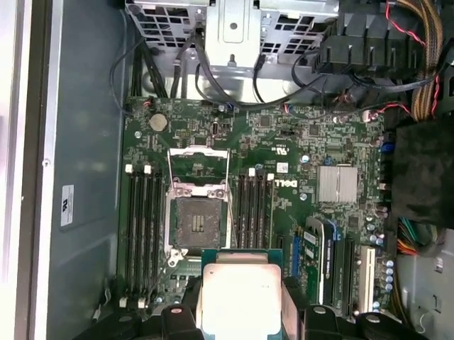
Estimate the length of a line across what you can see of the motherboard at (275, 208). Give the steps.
Actual span ≈ 30.6 cm
Edges: (120, 202), (387, 213)
Span in pixels = √((387 − 120)² + (213 − 202)²) = 267 px
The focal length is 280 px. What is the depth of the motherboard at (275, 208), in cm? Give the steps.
Depth = focal length × actual span / span in pixels = 280 × 30.6 / 267 = 32.1 cm
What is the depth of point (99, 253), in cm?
28.0
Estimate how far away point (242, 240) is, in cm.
32.3
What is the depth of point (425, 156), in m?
0.262
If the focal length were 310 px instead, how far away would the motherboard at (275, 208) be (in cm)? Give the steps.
Depth = focal length × actual span / span in pixels = 310 × 30.6 / 267 = 35.5 cm
